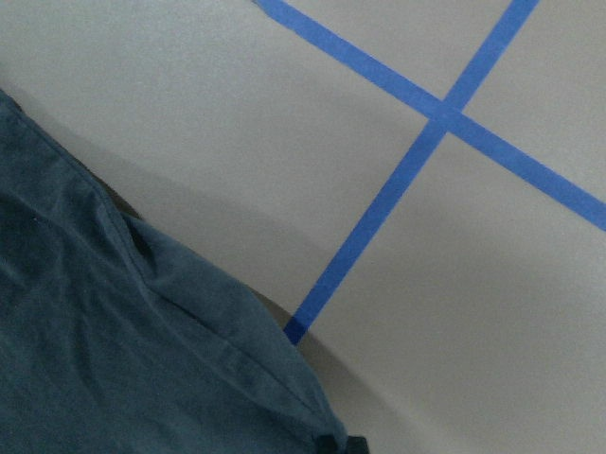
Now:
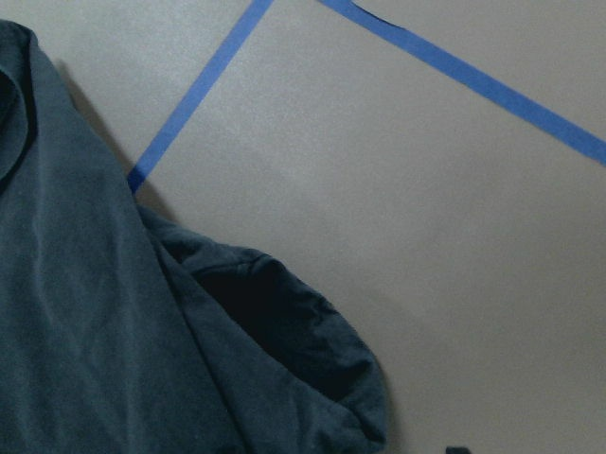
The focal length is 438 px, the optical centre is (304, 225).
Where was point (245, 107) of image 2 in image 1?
out of view
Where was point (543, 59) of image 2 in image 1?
out of view
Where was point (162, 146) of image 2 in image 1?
out of view
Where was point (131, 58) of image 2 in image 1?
out of view
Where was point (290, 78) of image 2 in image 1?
out of view
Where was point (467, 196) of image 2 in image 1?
out of view
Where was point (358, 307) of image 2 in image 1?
out of view
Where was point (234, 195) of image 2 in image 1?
out of view
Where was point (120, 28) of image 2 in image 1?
out of view
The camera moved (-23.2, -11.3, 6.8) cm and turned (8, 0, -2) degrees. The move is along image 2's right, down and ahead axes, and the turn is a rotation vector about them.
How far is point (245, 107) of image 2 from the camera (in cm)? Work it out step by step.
In image 1: out of view, so can't triangulate
Estimated depth ≈ 22.7 cm
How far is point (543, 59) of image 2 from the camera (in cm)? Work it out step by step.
In image 1: out of view, so can't triangulate
Estimated depth ≈ 20.2 cm
